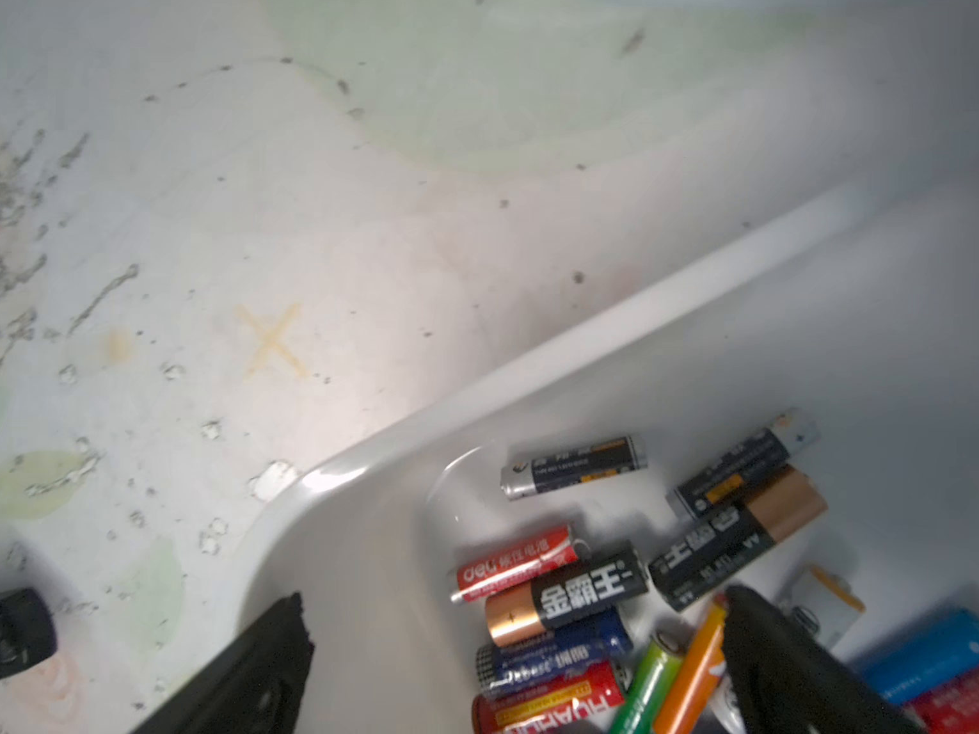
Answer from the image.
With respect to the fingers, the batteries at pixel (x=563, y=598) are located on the right.
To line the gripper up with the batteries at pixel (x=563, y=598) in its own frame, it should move 1.8 cm to the right and 2.8 cm down.
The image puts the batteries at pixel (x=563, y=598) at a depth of 12.8 cm.
